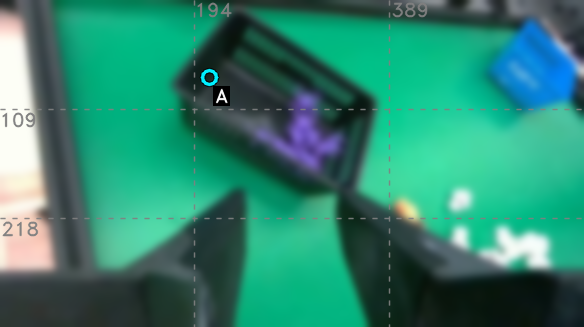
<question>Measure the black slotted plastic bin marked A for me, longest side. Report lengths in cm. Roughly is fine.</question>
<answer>15 centimeters</answer>
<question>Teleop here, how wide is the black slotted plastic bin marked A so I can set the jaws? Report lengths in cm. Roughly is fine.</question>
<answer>11 centimeters</answer>
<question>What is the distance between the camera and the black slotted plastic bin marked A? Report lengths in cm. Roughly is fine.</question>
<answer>29 centimeters</answer>
